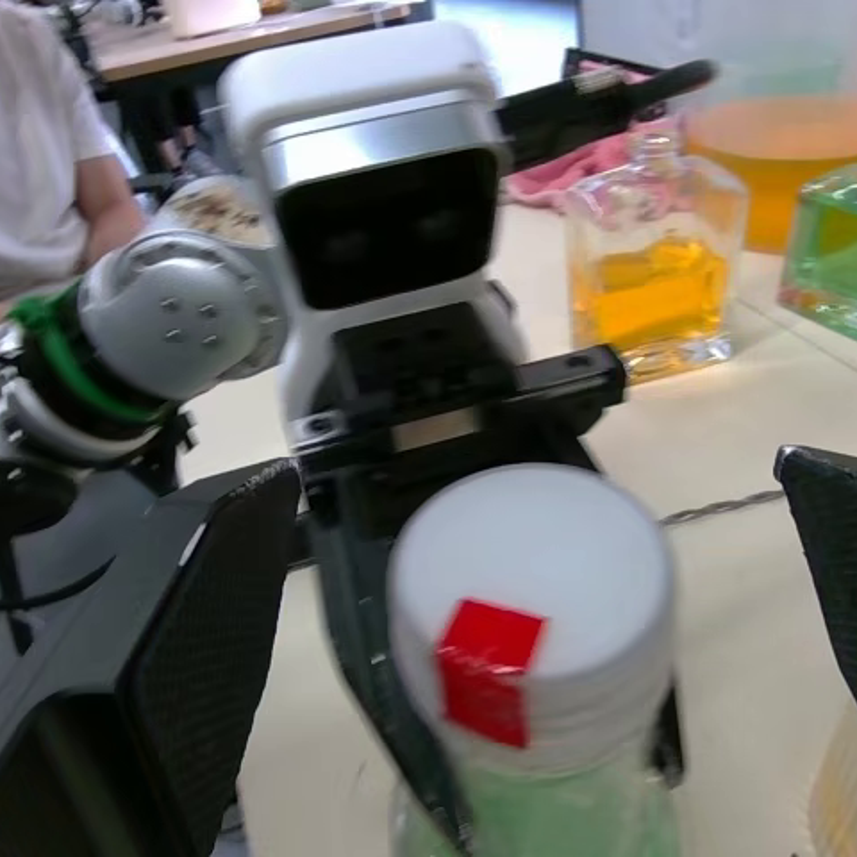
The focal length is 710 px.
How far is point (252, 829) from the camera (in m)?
0.247
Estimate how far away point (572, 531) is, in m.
0.092
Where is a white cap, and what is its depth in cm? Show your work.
Location: (547, 543)
Endpoints: (532, 465), (532, 770)
Size in pixels = 770 - 465 = 305 px
Physical size ≈ 4.2 cm
Depth = focal length * physical size / size in pixels = 710 * 4.2 / 305 = 9.8 cm
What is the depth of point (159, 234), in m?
0.221
